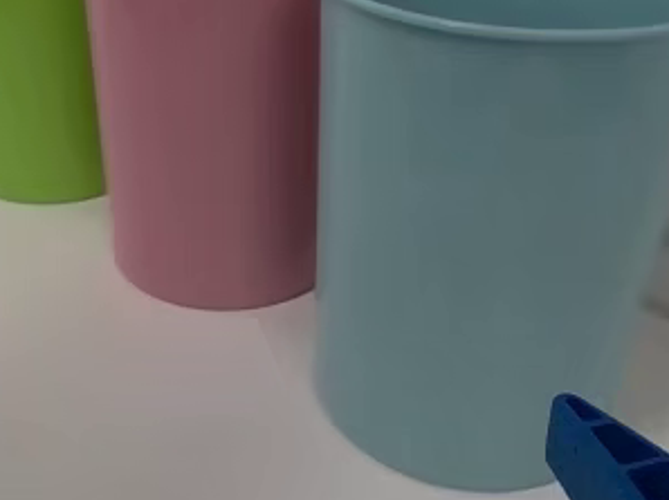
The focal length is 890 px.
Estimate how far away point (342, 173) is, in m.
0.375
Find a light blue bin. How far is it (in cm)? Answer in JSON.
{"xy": [508, 198], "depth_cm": 33.1}
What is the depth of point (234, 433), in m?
0.440
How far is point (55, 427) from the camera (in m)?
0.446
